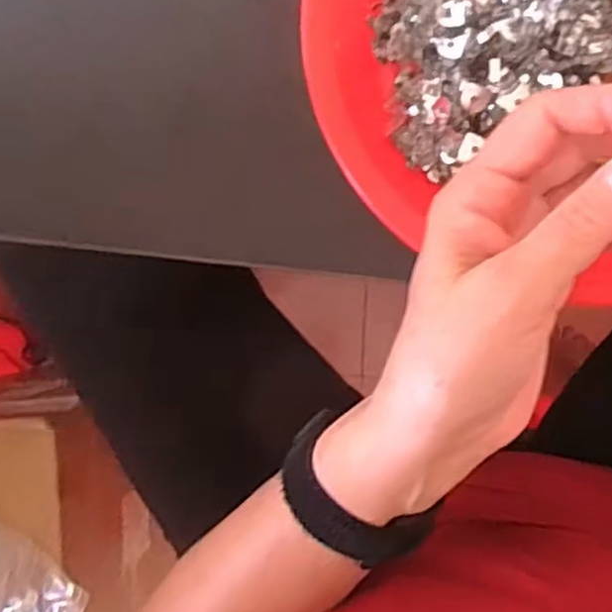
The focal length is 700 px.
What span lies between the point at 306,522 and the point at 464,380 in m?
0.10

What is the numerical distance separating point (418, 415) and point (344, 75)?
0.512 feet

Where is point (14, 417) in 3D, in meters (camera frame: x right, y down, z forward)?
(-0.243, 0.095, 0.696)

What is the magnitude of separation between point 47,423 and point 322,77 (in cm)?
48.2

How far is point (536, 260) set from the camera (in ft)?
0.66

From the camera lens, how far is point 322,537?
0.28 metres

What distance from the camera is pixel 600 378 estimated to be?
44.9 cm

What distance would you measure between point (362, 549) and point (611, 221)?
16.5cm

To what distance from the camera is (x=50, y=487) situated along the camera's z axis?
69.3 centimetres

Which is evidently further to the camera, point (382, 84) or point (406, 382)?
point (382, 84)

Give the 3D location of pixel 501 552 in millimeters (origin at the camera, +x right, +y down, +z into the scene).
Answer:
(93, 115, 322)

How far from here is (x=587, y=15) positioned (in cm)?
26.7

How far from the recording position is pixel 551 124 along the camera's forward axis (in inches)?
8.50

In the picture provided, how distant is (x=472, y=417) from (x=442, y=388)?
0.01 metres

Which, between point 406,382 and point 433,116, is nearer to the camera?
point 406,382

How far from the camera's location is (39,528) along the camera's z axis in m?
0.70

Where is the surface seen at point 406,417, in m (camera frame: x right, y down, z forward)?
(0.034, 0.036, 0.230)

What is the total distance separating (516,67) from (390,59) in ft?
0.19

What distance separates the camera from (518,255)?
8.10 inches

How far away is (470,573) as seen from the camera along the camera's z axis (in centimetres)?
31.3
